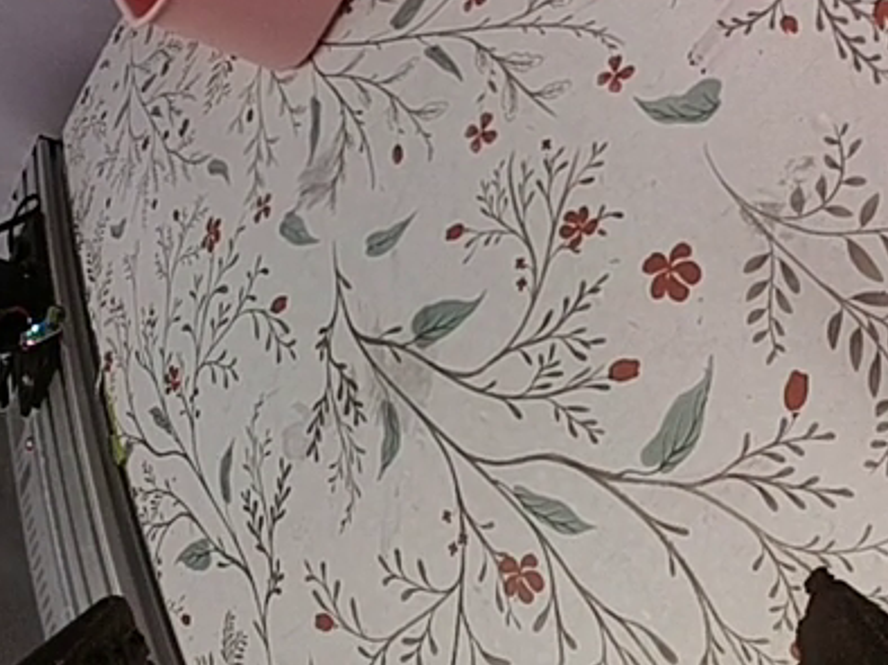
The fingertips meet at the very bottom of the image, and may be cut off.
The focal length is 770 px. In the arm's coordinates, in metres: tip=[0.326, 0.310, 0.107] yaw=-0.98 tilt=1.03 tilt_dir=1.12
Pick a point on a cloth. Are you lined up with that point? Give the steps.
Cloth: pixel (697, 242)
Going straight down, the gripper lands at: (746, 583)
Offset right in the picture ≈ -0.003 m
Offset up in the picture ≈ 0.089 m
Picture right, in the arm's axes = (cos(yaw), sin(yaw)) = (cos(-0.98), sin(-0.98)) = (0.557, -0.830)
Picture up, in the arm's axes = (-sin(yaw), cos(yaw)) = (0.830, 0.557)
Move = offset right · picture right + offset up · picture up = -0.003 · (0.557, -0.830) + 0.089 · (0.830, 0.557) = (0.072, 0.052) m
New position = tip + move = (0.326, 0.310) + (0.072, 0.052) = (0.398, 0.362) m
Distance to move = √(0.072² + 0.052²) = 0.089 m
Lined up (within 0.02 m)? 0.089 ≥ 0.02, so no
